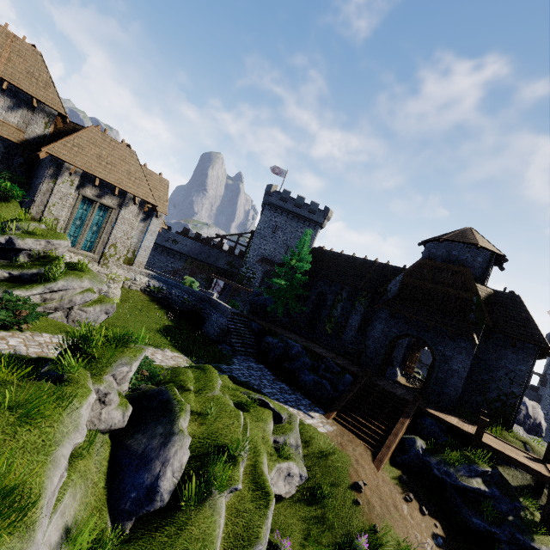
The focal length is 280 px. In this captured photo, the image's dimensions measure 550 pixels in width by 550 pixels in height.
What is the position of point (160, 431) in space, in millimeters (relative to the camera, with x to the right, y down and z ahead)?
(-3000, 4101, 7191)

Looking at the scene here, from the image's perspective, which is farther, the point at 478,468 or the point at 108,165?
the point at 108,165

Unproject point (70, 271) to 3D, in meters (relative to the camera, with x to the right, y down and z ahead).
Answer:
(-9.92, -0.19, 13.36)

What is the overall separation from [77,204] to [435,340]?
24924 mm

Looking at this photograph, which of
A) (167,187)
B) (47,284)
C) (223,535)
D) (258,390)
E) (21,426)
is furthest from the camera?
(167,187)

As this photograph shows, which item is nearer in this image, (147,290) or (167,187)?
(147,290)

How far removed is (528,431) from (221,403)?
85.6 ft

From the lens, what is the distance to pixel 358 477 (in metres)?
11.2

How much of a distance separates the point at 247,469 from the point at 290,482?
95.7 inches

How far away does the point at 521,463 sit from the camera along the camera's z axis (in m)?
12.6

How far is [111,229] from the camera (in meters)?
19.5

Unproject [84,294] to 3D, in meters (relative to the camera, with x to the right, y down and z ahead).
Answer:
(-8.99, 0.91, 12.98)

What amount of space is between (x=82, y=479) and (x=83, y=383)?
193 centimetres

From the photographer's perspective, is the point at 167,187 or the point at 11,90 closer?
the point at 11,90

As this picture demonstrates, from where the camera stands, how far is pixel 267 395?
14.3m

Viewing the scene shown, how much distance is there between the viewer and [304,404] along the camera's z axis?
49.3 ft

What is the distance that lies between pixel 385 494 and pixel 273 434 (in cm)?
517

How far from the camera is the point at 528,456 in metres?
14.3

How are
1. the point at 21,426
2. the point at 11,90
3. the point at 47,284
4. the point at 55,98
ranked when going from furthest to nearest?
the point at 55,98, the point at 11,90, the point at 47,284, the point at 21,426

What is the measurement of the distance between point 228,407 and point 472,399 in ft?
57.9

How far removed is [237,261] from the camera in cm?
4684

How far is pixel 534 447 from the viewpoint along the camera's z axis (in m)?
15.9

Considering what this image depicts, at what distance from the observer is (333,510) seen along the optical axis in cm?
983
